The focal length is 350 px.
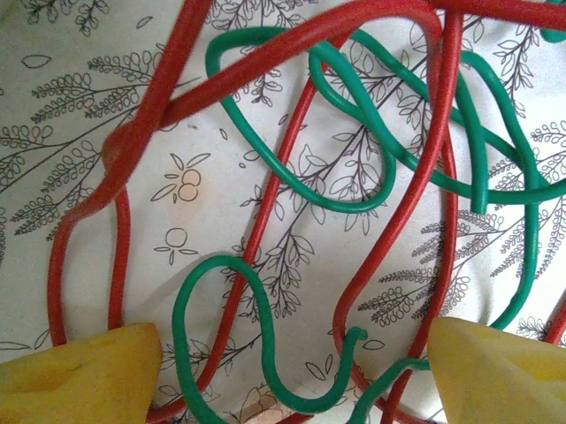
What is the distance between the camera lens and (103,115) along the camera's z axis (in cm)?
9.1

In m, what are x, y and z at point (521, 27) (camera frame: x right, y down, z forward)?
(0.069, -0.054, 0.100)

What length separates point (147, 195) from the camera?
0.093 metres

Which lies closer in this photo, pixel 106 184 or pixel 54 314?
pixel 106 184

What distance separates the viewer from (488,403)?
0.218 ft

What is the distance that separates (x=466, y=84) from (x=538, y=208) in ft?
0.142

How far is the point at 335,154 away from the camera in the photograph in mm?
97

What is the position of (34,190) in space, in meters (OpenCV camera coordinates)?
(-0.066, -0.006, 0.090)

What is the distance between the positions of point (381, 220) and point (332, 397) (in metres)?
0.052

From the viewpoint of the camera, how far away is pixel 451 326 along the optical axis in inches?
3.24

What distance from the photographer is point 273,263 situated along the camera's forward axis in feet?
0.318

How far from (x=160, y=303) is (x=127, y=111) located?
53 mm

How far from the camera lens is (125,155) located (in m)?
0.061

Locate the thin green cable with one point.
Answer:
[218,262]

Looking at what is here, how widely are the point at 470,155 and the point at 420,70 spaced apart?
0.028m

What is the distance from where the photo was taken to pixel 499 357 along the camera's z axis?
0.068 meters

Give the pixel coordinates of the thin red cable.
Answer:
[449,161]

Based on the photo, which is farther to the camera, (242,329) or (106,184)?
(242,329)

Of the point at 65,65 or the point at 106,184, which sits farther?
the point at 65,65
